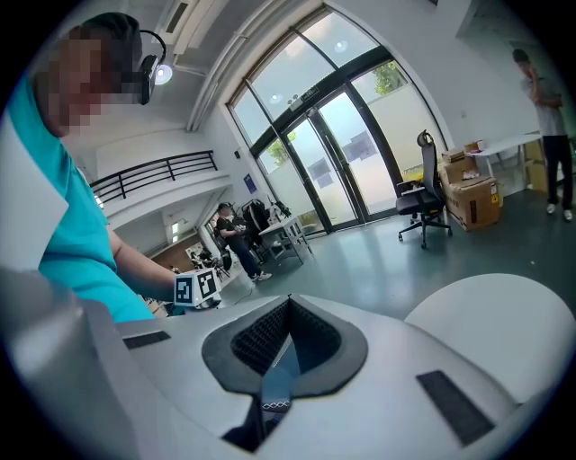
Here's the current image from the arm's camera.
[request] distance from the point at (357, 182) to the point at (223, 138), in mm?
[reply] Estimated: 3256mm.
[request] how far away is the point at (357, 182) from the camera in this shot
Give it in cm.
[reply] Somewhere near 211.7cm.
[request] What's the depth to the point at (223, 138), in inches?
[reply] Roughly 110.7in.
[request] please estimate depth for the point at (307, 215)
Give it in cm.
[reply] It's 291.1cm away.
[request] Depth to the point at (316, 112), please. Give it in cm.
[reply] That's 190.3cm.
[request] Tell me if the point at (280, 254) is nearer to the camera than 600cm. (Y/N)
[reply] Y.
